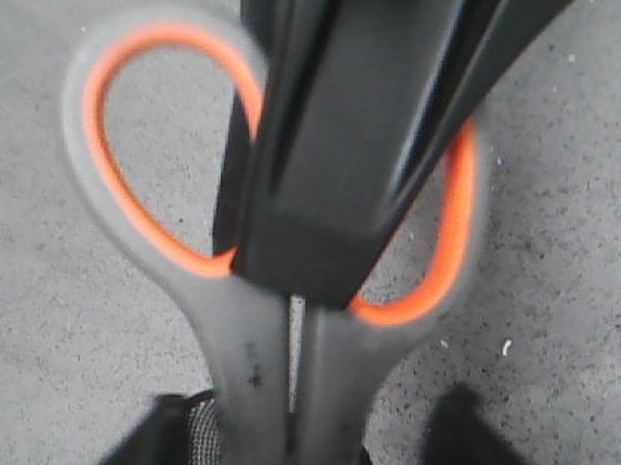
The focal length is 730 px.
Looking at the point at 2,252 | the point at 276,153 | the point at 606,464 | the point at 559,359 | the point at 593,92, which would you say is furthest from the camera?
the point at 2,252

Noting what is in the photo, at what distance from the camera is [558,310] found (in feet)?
1.25

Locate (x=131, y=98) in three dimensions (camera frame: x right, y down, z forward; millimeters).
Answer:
(-149, -111, 608)

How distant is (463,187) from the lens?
0.12 metres

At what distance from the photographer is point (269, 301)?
0.11 metres

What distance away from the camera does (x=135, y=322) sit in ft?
1.72

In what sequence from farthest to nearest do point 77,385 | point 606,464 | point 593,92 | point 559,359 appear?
point 77,385 > point 593,92 > point 559,359 > point 606,464

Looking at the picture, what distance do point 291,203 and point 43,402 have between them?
49.3cm

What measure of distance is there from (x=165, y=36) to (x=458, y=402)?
326 mm

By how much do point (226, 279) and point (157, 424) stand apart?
0.02 metres

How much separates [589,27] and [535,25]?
352 millimetres

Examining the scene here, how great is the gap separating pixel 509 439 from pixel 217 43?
319mm

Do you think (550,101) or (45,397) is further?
(45,397)

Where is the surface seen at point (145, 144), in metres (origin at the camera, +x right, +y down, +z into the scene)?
(-0.131, -0.070, 0.581)

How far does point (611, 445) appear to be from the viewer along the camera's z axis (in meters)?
0.35

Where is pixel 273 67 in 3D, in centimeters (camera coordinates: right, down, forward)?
(-0.5, -2.3, 10.1)

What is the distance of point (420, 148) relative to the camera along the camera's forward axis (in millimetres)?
105

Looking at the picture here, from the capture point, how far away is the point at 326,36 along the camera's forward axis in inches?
3.89

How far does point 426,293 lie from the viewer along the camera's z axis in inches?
4.62

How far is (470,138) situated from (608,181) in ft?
1.00

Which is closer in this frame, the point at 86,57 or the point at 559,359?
the point at 86,57

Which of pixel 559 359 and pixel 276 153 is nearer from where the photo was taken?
pixel 276 153

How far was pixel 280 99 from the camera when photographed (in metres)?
0.10
